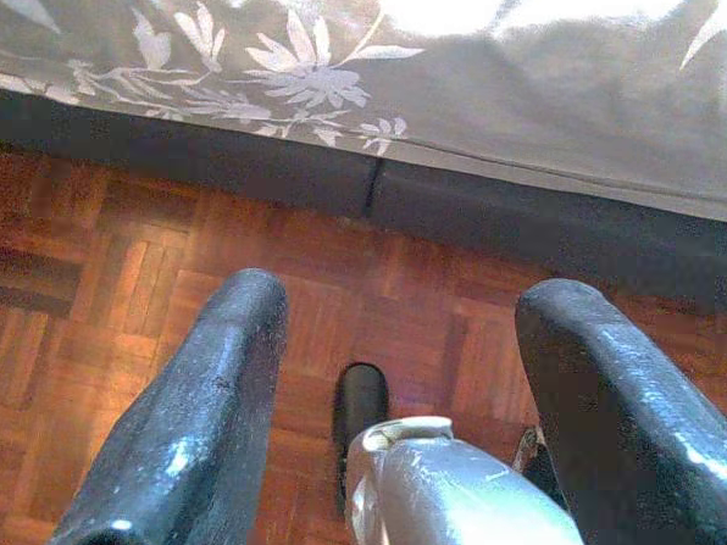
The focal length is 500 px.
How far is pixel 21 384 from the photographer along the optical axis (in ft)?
2.157

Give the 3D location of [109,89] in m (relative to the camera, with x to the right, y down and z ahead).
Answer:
(-0.212, -0.153, 0.410)

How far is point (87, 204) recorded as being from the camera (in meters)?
0.693

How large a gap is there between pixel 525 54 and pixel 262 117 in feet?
0.694

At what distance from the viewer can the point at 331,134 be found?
43.0cm

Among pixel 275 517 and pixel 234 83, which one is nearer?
pixel 234 83

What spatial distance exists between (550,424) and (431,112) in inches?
12.35

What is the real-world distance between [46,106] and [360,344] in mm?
452

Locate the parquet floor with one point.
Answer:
(118,262)

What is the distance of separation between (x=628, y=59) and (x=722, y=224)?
0.831 feet

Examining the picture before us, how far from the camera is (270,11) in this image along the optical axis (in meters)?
0.306

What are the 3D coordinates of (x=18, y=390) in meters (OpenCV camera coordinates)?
(-0.462, 0.159, 0.656)

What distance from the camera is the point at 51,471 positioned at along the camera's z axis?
2.110ft

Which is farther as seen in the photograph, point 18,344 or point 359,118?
point 18,344

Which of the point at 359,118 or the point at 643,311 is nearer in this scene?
the point at 359,118

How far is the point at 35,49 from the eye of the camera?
37.2cm

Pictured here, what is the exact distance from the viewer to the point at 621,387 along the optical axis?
0.066m

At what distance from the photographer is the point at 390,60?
0.316 metres
